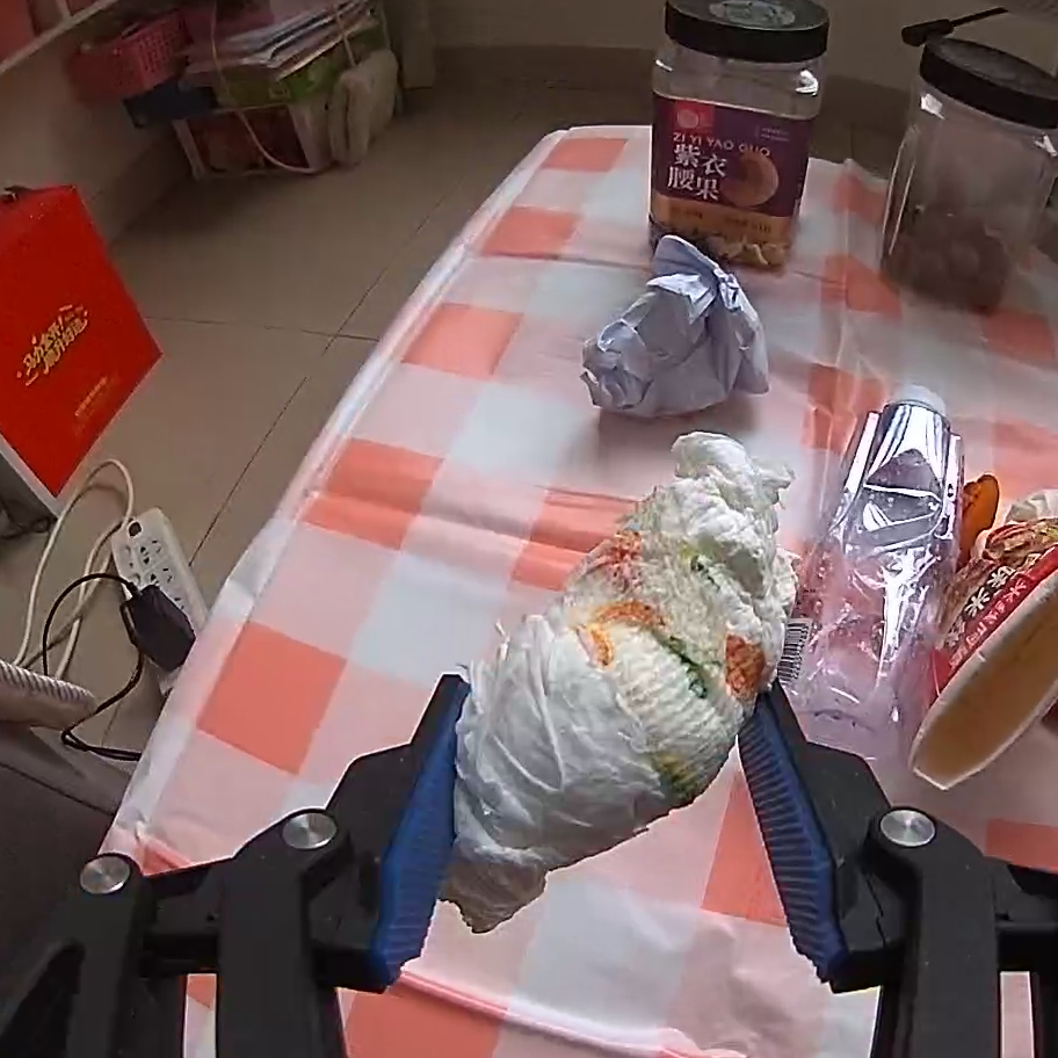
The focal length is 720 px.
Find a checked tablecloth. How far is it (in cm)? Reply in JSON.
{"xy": [439, 471], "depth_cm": 34.2}
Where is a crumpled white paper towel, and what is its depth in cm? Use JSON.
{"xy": [642, 668], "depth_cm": 10.4}
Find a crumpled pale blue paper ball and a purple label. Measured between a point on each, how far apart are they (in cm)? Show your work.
Crumpled pale blue paper ball: pixel (676, 338), depth ≈ 32.7 cm
Purple label: pixel (734, 135), depth ≈ 35.1 cm
Difference across the image ≈ 13.3 cm
Depth difference = 35.1 − 32.7 = 2.4 cm
Straight-line distance = √(difference across the image² + depth difference²) = √(13.3² + 2.4²) = 13.5 cm
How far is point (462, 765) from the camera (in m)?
0.106
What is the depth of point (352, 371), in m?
0.767
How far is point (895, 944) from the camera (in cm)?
6.2
